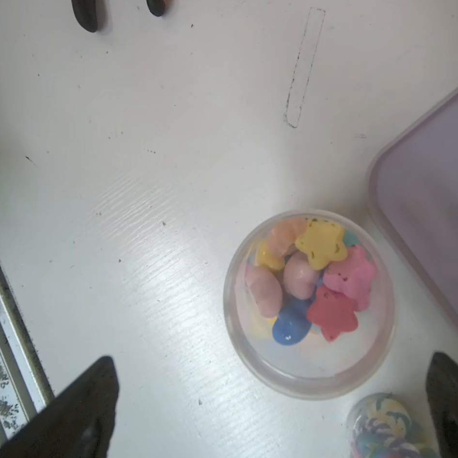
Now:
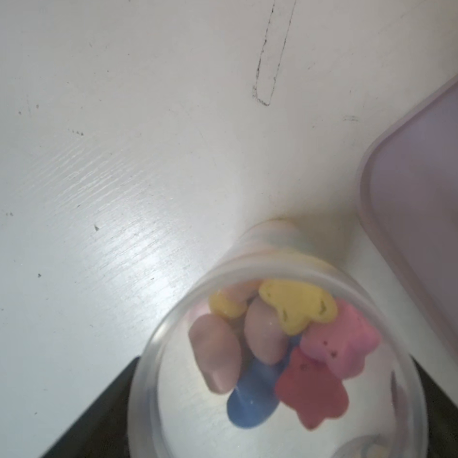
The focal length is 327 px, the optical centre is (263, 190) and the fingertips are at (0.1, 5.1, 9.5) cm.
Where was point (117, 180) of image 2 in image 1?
[180, 186]
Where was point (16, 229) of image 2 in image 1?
[103, 225]
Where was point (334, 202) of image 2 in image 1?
[348, 200]
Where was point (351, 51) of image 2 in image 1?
[360, 85]
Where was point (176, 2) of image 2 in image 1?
[225, 54]
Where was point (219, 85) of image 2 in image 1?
[258, 113]
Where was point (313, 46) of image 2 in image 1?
[329, 82]
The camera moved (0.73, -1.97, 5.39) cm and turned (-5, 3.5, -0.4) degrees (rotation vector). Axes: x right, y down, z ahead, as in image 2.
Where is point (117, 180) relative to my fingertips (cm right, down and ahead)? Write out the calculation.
Match in image 1: (180, 186)
Lens distortion: small
Corrected for the turn = (180, 186) rotated by (5, -3.5, 0.4) degrees = (158, 156)
Shift in x = 158 - 117 = 41 px
Pixels from centre = 158 - 263 = -105 px
Depth = (focal length * move right - pixels from centre * move ahead) / shift = (327 * 0.73 - (-105) * 5.39) / 41 = (238.71 - (-565.95)) / 41 = 804.66 / 41 = 19.6 cm
Right of the camera = (x - centre x) * depth / focal length = (117 - 263) * 19.6 / 327 = -8.8 cm
Down from the camera = (y - centre y) * depth / focal length = (180 - 190) * 19.6 / 327 = -0.6 cm
Offset = (right, down, depth) - fingertips = (-8.8, -0.6, 19.6) - (0.1, 5.1, 9.5) = (-8.9, -5.7, 10.1) cm
Is that point where the fingertips would close? no
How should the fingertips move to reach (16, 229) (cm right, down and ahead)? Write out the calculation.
Match in image 1: (103, 225)
Lens distortion: small
Corrected for the turn = (103, 225) rotated by (5, -3.5, 0.4) degrees = (78, 196)
Shift in x = 78 - 16 = 62 px
Pixels from centre = 78 - 263 = -185 px
Depth = (focal length * move right - pixels from centre * move ahead) / shift = (327 * 0.73 - (-185) * 5.39) / 62 = (238.71 - (-997.15)) / 62 = 1235.86 / 62 = 19.9 cm
Right of the camera: about -15.1 cm
Down from the camera: about 2.2 cm
Offset = (right, down, depth) - fingertips = (-15.1, 2.2, 19.9) - (0.1, 5.1, 9.5) = (-15.2, -2.9, 10.4) cm
Is that point where the fingertips would close? no
